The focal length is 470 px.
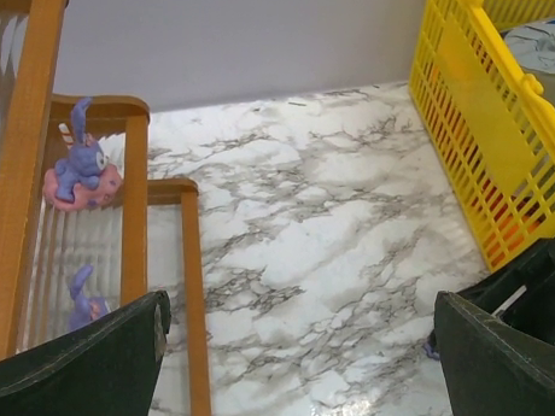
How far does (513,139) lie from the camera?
50.9cm

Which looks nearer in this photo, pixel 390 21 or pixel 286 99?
pixel 390 21

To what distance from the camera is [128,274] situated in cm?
39.9

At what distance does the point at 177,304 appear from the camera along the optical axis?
552 millimetres

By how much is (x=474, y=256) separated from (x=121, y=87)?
0.539 metres

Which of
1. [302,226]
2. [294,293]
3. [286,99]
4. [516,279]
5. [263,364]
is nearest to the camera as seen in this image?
[516,279]

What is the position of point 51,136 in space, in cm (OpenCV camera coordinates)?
(-19.5, -6.1, 43.1)

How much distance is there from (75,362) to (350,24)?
27.00 inches

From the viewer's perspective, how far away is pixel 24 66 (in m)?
0.336

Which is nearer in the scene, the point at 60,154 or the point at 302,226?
the point at 60,154

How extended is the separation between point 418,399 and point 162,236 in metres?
0.363

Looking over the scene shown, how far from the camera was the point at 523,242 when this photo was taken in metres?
0.514

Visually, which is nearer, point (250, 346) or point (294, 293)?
point (250, 346)

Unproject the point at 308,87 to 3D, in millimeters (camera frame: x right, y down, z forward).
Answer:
(51, -192, 770)

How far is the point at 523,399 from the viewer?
0.079 meters

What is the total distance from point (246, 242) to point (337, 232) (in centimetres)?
12.1

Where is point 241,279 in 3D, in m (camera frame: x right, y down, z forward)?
(-0.043, 0.087, 0.578)

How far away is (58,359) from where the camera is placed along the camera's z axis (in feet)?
0.308

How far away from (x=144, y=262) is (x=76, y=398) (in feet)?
1.051

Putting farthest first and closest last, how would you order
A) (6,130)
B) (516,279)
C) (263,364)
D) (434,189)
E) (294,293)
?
1. (434,189)
2. (294,293)
3. (263,364)
4. (516,279)
5. (6,130)

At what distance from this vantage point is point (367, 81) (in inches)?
31.22

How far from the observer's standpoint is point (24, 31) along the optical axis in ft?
1.166

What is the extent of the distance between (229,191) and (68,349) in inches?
21.89
